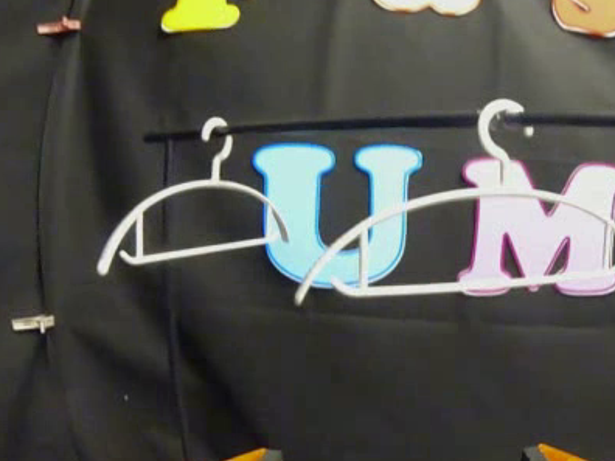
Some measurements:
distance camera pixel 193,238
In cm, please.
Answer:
102.5
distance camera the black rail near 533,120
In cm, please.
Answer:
40.3
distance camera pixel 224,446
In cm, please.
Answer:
105.9
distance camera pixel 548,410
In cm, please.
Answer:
92.3
